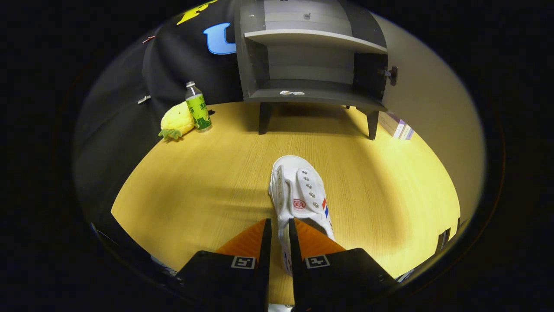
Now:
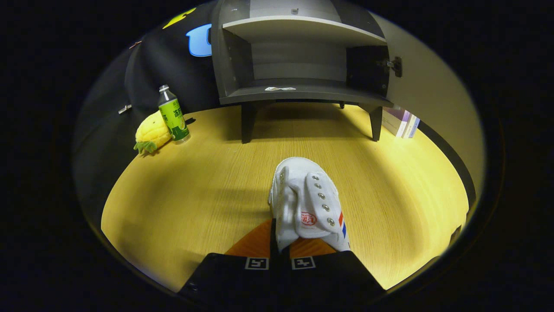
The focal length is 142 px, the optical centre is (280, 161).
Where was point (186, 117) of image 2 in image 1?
[208, 109]
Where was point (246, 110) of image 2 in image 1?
[264, 107]
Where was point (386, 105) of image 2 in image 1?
[381, 109]
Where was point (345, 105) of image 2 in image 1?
[350, 106]
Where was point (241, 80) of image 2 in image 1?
[260, 81]
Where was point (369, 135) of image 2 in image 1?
[367, 134]
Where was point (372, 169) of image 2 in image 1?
[363, 162]
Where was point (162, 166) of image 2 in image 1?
[185, 152]
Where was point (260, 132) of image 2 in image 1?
[274, 126]
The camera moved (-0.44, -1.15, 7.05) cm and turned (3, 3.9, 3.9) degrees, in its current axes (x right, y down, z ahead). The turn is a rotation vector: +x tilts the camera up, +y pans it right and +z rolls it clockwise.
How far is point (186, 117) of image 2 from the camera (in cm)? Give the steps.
Same point in image 1: (208, 109)
Lens distortion: too large to triangulate
Depth ≈ 52.0 cm
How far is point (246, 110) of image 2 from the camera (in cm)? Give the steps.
Same point in image 1: (264, 107)
Lens distortion: too large to triangulate
Depth ≈ 27.4 cm
